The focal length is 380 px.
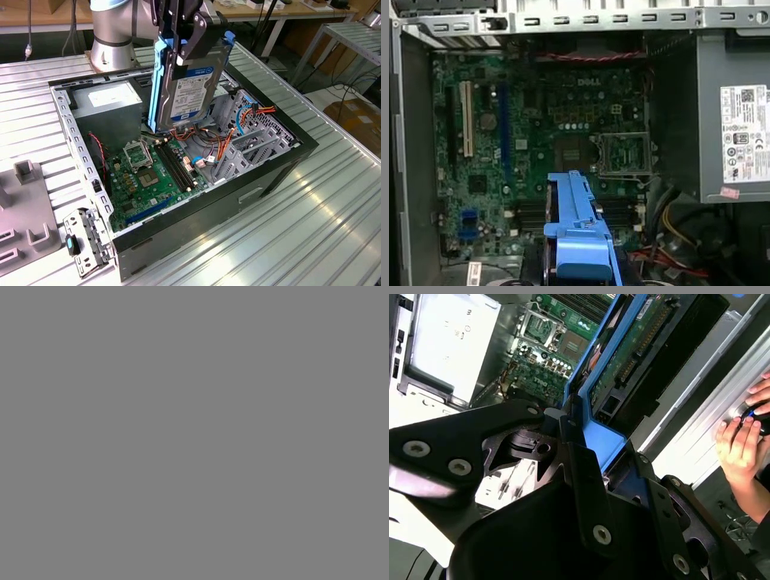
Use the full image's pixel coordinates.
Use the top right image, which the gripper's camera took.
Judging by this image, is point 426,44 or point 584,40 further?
point 426,44

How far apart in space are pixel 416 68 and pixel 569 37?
15.6cm

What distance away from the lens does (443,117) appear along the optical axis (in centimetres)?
43.1

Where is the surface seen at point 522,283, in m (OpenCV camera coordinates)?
(-0.017, 0.041, 0.113)

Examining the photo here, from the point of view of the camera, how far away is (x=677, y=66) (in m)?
0.355

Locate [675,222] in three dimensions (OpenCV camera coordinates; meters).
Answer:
(0.115, 0.094, 0.476)

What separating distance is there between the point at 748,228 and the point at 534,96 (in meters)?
0.282

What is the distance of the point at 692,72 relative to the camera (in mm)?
320

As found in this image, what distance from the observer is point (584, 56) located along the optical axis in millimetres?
295

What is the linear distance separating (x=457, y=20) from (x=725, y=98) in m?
0.218

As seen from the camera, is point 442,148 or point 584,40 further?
point 442,148

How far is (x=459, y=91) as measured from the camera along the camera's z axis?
429 mm

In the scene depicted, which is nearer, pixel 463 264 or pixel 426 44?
pixel 426 44

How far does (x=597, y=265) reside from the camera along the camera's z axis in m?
0.120

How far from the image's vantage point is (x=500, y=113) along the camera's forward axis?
43.5 cm

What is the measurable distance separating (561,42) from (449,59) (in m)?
0.187

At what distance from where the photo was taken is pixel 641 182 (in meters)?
0.458
